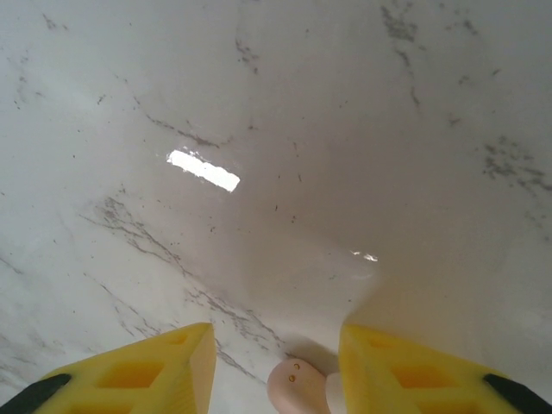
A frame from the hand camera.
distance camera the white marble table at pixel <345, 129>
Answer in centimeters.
The depth is 7 cm.

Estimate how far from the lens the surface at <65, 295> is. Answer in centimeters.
13 cm, roughly.

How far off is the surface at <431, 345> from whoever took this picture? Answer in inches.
Approximately 3 in.

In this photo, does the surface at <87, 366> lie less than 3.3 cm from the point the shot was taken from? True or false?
False.

